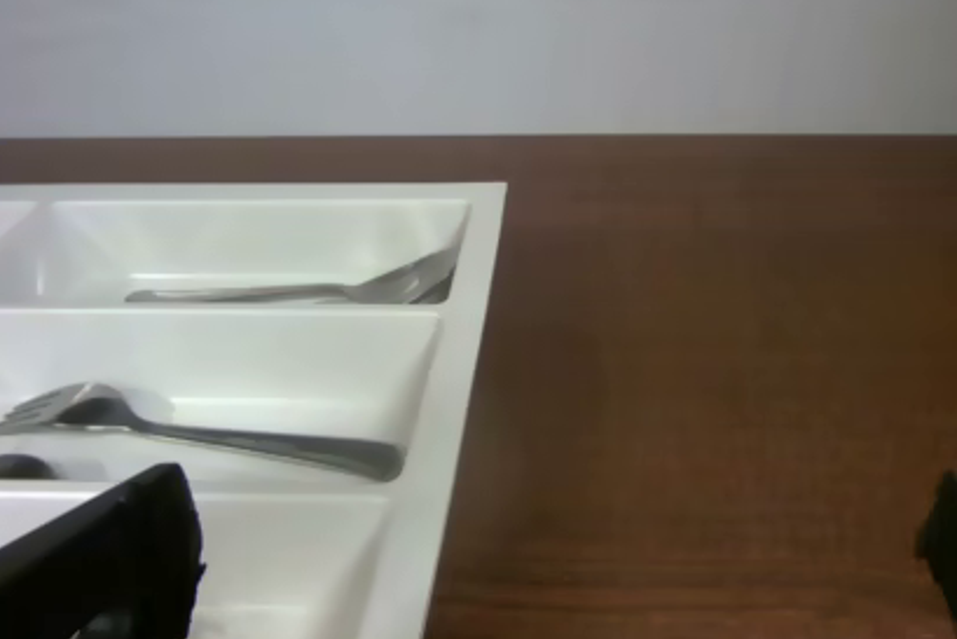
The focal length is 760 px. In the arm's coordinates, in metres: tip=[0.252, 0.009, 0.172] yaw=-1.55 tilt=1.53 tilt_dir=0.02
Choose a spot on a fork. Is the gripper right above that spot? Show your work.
Fork: at (87, 406)
Spot straight below the gripper: below the image
Gap right in the image: about -0.248 m
Gap up in the image: about 0.222 m
Image right, in the arm's axes = (cos(yaw), sin(yaw)) = (cos(-1.55), sin(-1.55)) = (0.021, -1.000)
Image up, in the arm's axes = (-sin(yaw), cos(yaw)) = (1.000, 0.021)
Move = gap right * image right + gap up * image up = -0.248 * (0.021, -1.000) + 0.222 * (1.000, 0.021) = (0.217, 0.253) m
New position = tip + move = (0.252, 0.009) + (0.217, 0.253) = (0.469, 0.262) m
Distance to move = sqrt(0.217^2 + 0.253^2) = 0.333 m
Lined up (within 0.02 m)? 0.333 >= 0.02, so no
